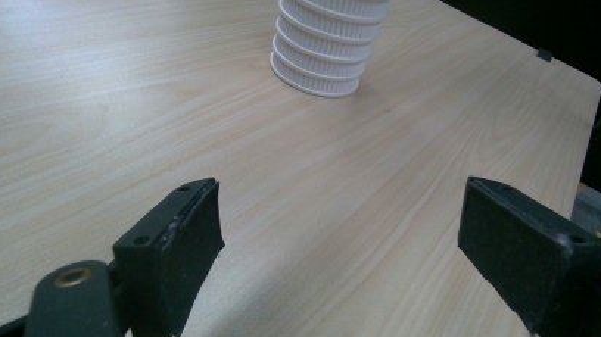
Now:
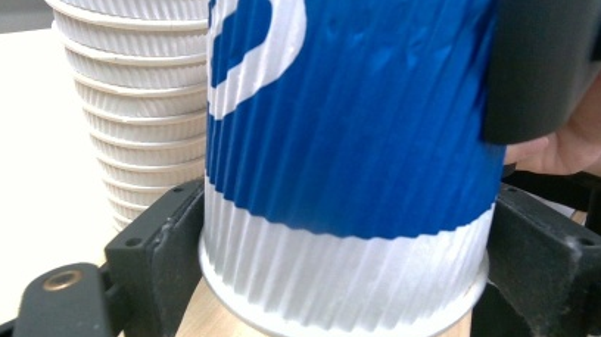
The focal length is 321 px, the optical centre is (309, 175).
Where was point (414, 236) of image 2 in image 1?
out of view
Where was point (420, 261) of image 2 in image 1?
out of view
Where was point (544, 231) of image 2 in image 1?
on the gripper
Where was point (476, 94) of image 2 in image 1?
out of view
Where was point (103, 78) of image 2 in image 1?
out of view
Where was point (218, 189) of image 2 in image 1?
moved
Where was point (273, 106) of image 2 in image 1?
out of view
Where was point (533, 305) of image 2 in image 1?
on the gripper
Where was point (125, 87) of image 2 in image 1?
out of view
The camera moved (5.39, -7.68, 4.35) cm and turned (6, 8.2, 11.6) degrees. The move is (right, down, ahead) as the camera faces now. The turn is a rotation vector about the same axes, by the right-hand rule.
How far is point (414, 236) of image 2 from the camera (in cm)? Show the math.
Match in image 1: out of view, so can't triangulate
Depth ≈ 5.6 cm
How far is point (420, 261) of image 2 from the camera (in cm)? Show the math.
Match in image 1: out of view, so can't triangulate
Depth ≈ 5.8 cm
